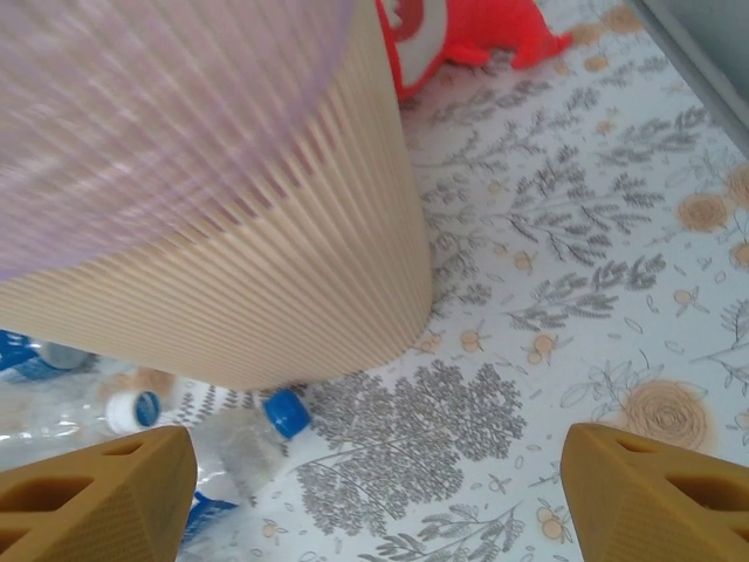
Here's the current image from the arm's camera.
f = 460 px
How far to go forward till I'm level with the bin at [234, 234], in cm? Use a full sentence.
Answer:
Moving straight along its axis, the tool tip reaches the level of the bin at [234, 234] after 8.1 cm.
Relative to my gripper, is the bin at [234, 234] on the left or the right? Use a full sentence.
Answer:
Horizontally, the bin at [234, 234] is offset from the gripper to the left.
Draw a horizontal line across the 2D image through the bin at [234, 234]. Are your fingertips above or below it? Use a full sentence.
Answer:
In the 2D image, the fingertips are below the bin at [234, 234].
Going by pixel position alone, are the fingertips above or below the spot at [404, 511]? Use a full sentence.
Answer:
In the picture, the fingertips are above the spot at [404, 511].
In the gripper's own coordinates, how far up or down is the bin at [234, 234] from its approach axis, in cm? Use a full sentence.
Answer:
According to the wrist camera, the bin at [234, 234] sits relative to the claw's center line at 1.6 cm up.
